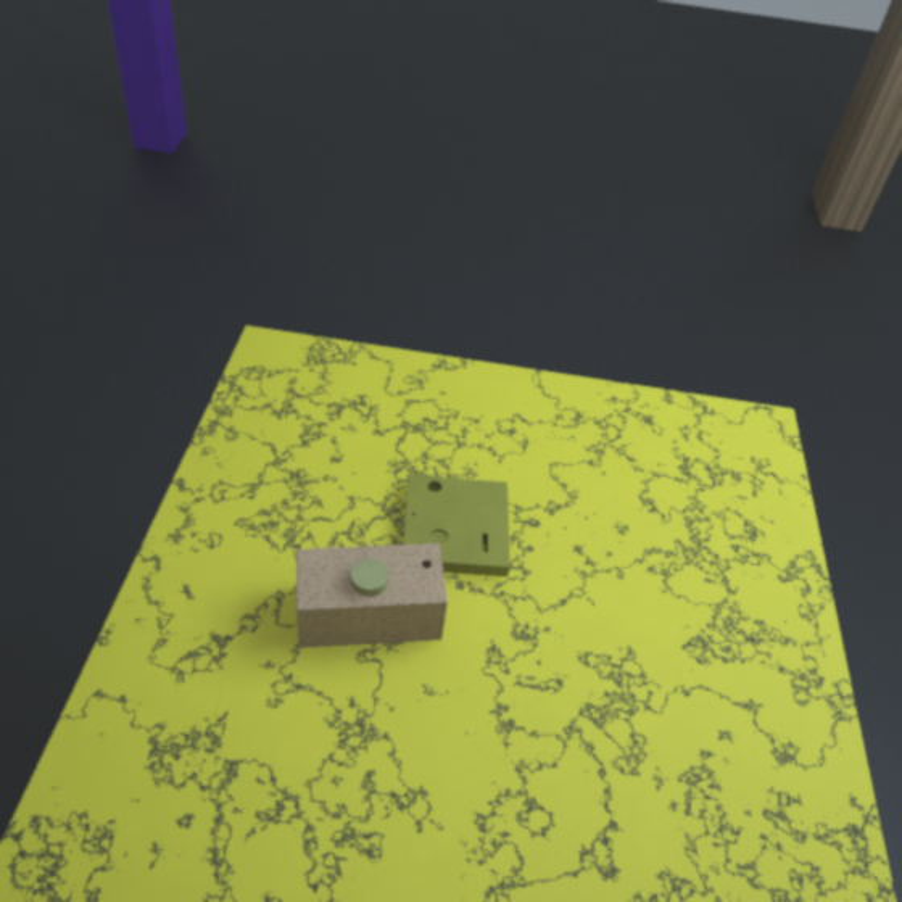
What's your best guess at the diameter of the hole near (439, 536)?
approximately 2.3cm
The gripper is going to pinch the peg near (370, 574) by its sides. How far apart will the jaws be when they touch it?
approximately 4.0cm
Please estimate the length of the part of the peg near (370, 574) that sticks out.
approximately 1.4cm
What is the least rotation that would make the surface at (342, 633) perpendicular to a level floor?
approximately 0 deg
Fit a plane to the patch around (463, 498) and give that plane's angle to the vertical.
approximately 90 deg
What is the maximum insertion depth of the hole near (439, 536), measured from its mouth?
approximately 0.5cm
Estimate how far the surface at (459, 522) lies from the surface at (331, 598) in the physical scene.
approximately 22.2cm
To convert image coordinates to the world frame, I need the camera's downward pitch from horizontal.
approximately 46 deg
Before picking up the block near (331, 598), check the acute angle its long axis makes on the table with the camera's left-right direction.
approximately 7 deg
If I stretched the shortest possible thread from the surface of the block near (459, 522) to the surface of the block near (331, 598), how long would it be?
approximately 1.5cm
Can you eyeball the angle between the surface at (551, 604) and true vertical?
approximately 90 deg
